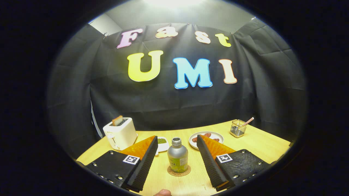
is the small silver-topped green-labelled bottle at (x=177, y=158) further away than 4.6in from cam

Yes.

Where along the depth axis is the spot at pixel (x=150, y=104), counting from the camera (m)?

0.631m.

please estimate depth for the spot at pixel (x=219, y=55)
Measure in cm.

66.1cm.

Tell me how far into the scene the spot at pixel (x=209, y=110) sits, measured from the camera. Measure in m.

0.694m.

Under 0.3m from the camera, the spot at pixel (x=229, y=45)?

No.

